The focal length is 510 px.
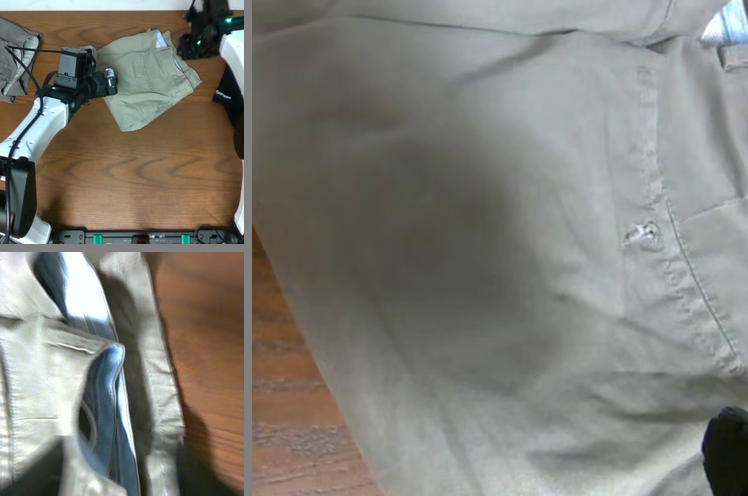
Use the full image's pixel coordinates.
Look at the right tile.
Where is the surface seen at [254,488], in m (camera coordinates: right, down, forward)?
(-0.084, 0.083, 0.168)

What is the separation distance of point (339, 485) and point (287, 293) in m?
0.072

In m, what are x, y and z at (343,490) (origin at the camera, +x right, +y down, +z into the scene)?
(-0.057, 0.088, 0.181)

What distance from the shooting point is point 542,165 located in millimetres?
250

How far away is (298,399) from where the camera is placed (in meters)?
0.180

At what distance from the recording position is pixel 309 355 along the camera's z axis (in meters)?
0.184

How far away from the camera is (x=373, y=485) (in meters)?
0.186

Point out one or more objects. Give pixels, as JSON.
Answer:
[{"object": "cloth", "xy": [464, 454]}]

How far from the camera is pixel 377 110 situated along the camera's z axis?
21.8cm

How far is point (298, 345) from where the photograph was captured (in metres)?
0.183

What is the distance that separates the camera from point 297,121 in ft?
0.663

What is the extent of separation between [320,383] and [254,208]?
0.068m

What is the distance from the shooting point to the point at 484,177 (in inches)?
9.24
